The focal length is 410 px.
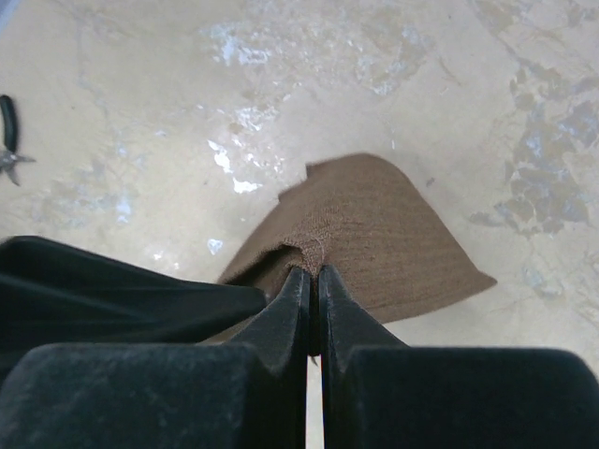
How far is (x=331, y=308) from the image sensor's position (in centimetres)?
9.9

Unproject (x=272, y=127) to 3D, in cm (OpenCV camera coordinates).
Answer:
(-2.7, -10.0, 42.6)

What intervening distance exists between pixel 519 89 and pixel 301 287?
382 millimetres

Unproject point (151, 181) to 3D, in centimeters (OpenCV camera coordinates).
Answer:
(-15.9, -4.6, 44.6)

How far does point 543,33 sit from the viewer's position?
386 millimetres

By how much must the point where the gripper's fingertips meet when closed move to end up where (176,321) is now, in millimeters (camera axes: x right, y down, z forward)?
(-40, 9, -36)

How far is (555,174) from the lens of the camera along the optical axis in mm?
389

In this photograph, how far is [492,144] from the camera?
396mm

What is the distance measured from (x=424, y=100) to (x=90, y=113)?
0.356m

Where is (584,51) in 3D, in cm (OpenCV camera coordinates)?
(27.8, -16.9, 38.2)

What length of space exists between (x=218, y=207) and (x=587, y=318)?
0.393 m

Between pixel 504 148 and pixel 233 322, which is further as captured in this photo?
pixel 504 148

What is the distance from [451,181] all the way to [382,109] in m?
0.100

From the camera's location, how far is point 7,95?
0.465 metres

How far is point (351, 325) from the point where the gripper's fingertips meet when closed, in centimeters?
6.2

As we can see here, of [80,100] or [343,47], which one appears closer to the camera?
[343,47]

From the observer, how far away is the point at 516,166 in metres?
0.393

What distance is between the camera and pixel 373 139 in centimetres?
41.2

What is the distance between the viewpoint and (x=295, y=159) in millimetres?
424

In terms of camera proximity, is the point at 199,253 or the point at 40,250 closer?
the point at 40,250

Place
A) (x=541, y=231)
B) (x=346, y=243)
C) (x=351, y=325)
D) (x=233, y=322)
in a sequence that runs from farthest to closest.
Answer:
(x=541, y=231) > (x=346, y=243) > (x=233, y=322) > (x=351, y=325)

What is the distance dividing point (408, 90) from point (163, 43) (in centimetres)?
26.2

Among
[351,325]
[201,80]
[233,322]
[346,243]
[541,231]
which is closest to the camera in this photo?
[351,325]

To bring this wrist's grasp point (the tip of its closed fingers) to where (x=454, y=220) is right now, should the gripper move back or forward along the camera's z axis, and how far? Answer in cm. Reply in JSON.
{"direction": "forward", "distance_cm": 25.5}

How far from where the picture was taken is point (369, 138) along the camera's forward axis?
0.413 meters

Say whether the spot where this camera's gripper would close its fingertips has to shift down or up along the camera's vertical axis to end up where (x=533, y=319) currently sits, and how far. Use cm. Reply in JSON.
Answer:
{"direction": "down", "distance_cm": 7.8}

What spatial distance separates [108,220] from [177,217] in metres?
0.079
